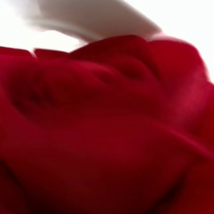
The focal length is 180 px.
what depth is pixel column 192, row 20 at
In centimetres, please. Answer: 27.4 cm.
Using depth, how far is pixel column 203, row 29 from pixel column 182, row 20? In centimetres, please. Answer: 7.8 cm.
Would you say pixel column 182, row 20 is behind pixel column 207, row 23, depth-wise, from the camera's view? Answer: No.
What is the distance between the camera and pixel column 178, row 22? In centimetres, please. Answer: 24.6 cm.
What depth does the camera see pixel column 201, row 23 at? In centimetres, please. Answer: 29.5 cm.
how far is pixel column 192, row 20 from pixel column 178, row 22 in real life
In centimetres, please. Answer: 4.7 cm.
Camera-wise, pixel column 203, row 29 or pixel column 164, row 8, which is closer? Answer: Pixel column 164, row 8.
